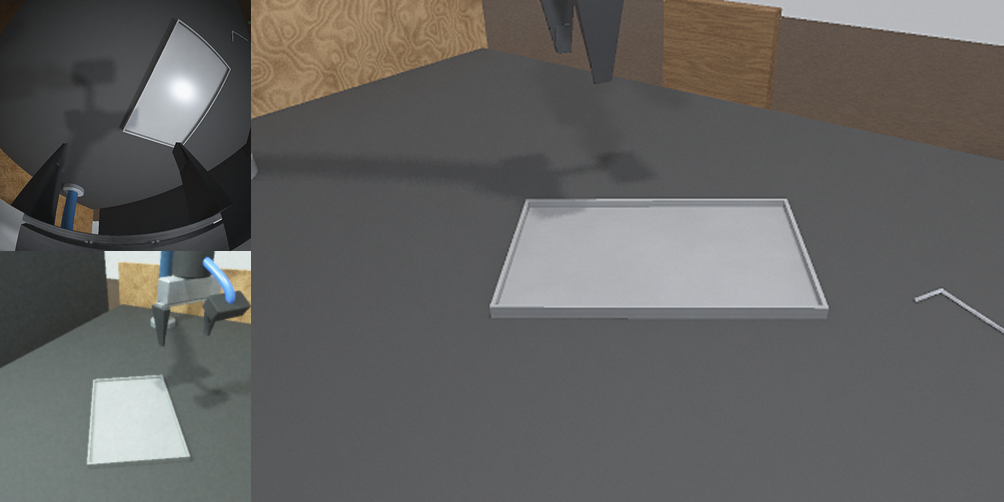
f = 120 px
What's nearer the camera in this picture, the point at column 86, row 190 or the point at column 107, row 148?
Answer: point at column 107, row 148
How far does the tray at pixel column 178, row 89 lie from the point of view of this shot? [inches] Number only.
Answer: 8.3
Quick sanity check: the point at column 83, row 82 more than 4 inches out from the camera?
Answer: yes
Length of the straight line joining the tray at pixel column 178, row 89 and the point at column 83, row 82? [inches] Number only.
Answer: 7.1
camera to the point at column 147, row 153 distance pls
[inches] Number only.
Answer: 12.0
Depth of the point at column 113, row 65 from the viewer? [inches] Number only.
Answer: 7.3
